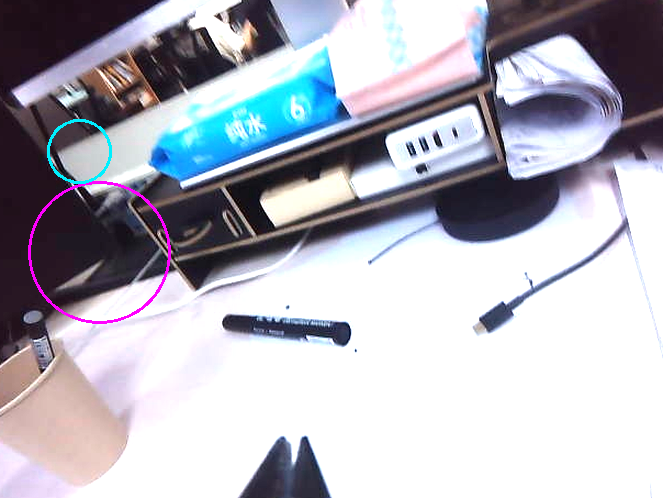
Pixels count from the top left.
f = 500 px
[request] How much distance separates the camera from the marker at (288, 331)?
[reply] 39 centimetres
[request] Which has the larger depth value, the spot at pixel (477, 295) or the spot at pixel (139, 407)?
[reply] the spot at pixel (139, 407)
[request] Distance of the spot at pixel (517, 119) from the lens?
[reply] 38 centimetres
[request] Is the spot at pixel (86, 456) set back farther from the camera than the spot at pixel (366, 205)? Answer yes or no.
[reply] no
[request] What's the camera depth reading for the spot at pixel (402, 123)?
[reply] 40 centimetres
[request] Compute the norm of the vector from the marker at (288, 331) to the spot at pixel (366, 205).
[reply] 14 centimetres
